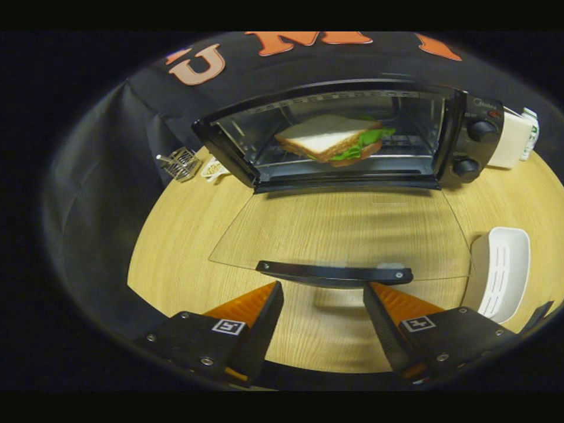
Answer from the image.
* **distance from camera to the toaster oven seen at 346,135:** 7.8 inches
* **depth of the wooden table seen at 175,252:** 14.3 inches
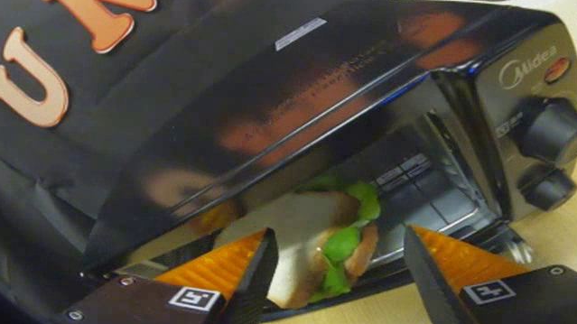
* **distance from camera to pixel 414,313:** 7.5 inches
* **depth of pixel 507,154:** 4.0 inches
